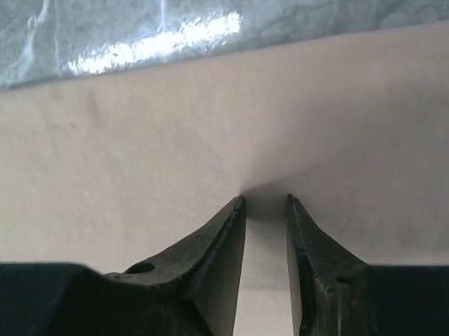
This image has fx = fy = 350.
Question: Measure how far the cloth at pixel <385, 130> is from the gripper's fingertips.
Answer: approximately 0.06m

